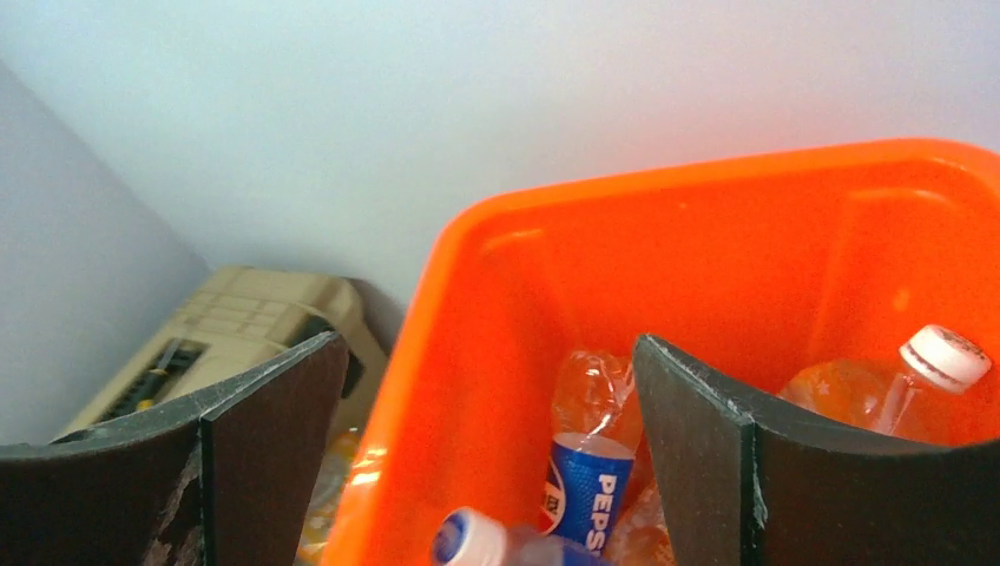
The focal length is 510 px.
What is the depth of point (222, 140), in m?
0.555
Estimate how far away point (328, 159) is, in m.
0.516
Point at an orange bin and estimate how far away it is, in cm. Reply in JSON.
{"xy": [782, 258], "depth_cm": 31.8}
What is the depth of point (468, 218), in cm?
32.9
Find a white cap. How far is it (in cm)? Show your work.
Position in the image: (949, 360)
Edges: (928, 379), (961, 337)
Apparent size = √((961 − 928)² + (379 − 337)²) = 53 px
Actual size ≈ 2.4 cm
Depth = focal length × actual size ÷ apparent size = 510 × 2.4 ÷ 53 = 23.1 cm
